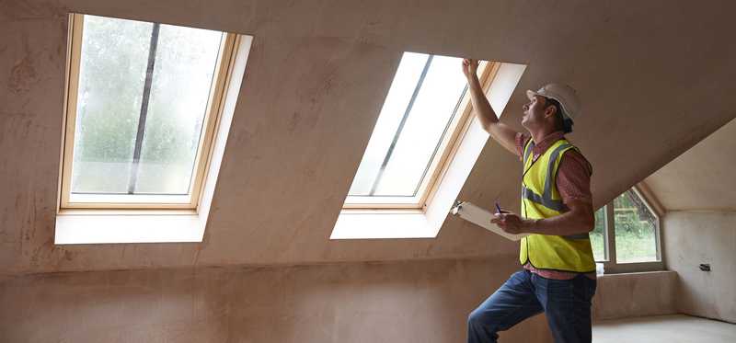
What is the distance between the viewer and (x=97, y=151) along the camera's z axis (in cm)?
298

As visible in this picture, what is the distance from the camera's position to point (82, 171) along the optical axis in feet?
9.94

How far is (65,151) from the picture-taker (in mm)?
2869

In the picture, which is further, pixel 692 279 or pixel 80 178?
pixel 692 279

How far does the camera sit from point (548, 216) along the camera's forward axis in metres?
2.57

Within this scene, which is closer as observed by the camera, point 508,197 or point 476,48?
point 476,48

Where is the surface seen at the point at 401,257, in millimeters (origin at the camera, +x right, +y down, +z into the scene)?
(205, 522, 3805)

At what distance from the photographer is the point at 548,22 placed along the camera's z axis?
8.85ft

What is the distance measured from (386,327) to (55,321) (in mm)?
1808

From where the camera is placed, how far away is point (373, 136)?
3.49m

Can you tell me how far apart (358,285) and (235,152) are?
1297 millimetres

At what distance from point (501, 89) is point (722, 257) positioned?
3.80m

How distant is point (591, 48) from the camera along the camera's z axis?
2.93 metres

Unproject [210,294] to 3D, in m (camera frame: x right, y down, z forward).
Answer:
(-0.85, 0.66, 3.35)

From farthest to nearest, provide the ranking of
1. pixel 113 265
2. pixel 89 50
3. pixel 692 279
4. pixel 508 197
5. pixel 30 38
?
pixel 692 279 > pixel 508 197 > pixel 113 265 > pixel 89 50 > pixel 30 38

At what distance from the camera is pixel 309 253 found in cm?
351

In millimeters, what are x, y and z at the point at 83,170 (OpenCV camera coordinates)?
(-1381, -4, 3027)

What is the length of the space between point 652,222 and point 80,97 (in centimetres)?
544

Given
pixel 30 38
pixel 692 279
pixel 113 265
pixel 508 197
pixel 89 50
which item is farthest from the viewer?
pixel 692 279

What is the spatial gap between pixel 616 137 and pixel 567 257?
1.39 metres

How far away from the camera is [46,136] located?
8.20 feet

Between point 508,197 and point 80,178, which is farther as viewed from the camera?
point 508,197

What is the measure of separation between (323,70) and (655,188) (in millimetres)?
4588
